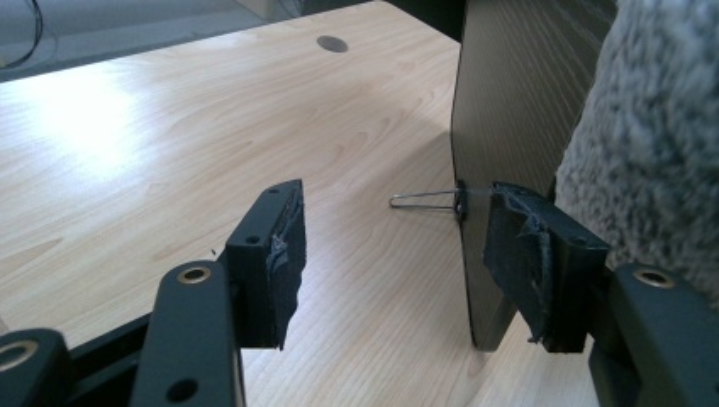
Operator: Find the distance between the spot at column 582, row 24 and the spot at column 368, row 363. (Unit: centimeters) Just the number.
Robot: 23.2
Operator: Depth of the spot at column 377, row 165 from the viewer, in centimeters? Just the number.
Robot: 39.6
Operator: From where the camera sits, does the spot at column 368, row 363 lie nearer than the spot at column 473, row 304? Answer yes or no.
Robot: yes
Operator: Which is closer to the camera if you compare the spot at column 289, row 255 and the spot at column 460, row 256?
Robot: spot at column 289, row 255
